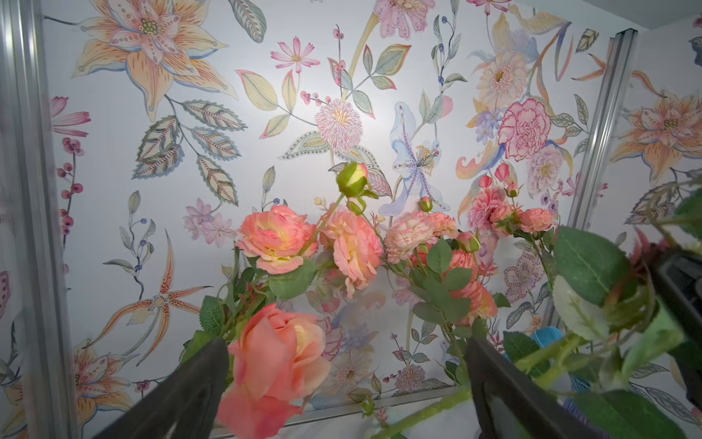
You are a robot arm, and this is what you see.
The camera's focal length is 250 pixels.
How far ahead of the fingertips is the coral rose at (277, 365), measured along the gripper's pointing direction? ~3.6 cm
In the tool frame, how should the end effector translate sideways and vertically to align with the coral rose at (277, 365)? left 4.4 cm, down 6.1 cm
